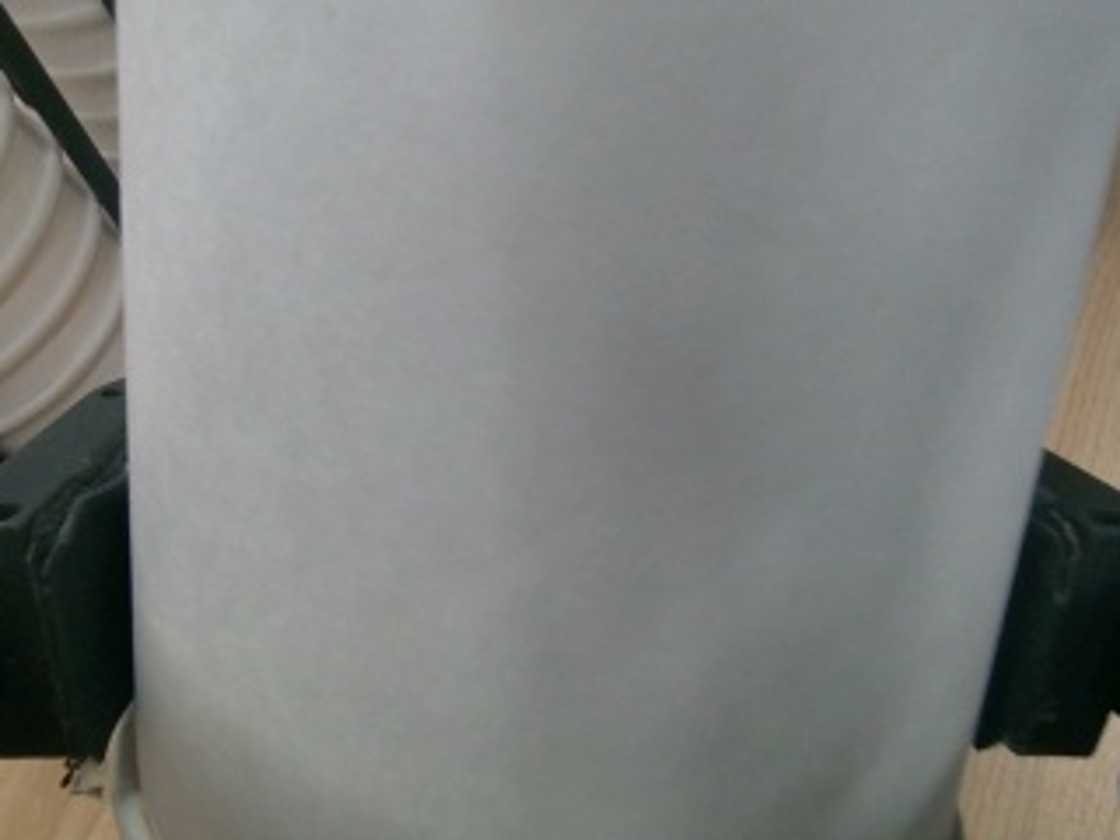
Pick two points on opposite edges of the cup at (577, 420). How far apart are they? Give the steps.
Physical size ≈ 7.2 cm
Edges: (131, 420), (1048, 420)
Apparent size = 1048 − 131 = 917 px
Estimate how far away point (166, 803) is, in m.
0.069
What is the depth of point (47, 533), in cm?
6.7
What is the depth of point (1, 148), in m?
0.153
